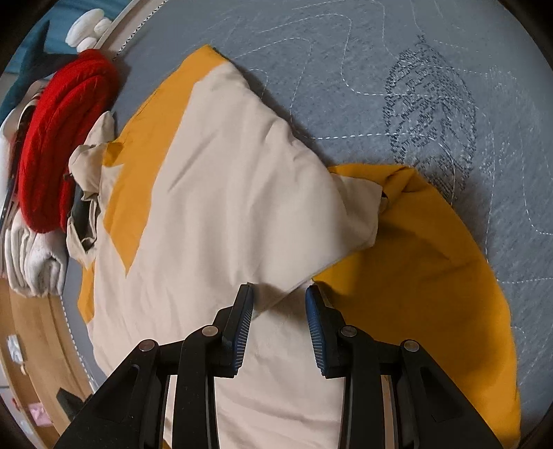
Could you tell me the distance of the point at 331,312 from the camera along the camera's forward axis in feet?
0.294

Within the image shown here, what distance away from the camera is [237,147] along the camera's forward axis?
0.137 metres

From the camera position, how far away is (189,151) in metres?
0.152

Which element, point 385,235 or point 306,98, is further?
point 306,98

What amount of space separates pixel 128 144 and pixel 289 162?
243mm

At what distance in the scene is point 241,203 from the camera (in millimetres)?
132

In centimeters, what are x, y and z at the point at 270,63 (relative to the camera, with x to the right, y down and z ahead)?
(-0.5, -14.3, 15.0)

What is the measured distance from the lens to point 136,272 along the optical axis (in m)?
0.180

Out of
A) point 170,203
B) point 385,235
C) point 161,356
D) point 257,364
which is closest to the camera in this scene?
point 161,356

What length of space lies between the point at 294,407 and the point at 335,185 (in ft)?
0.488

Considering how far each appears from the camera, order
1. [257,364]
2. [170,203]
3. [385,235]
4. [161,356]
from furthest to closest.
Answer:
1. [170,203]
2. [257,364]
3. [385,235]
4. [161,356]

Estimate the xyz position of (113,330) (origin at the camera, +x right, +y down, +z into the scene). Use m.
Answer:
(-0.247, 0.156, 0.223)

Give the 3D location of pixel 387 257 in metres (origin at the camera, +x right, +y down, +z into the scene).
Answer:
(0.058, 0.017, 0.101)

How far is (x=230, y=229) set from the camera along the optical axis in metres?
0.137

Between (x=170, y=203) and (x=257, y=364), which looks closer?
(x=257, y=364)

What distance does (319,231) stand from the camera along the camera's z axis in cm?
10.5

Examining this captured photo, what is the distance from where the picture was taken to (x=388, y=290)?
0.098 metres

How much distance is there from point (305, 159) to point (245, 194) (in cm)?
4.2

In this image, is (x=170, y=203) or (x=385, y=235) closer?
(x=385, y=235)

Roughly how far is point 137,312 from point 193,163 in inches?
6.71

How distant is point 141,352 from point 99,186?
0.860 ft

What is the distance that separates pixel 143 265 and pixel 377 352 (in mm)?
197

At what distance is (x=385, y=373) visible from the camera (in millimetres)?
60
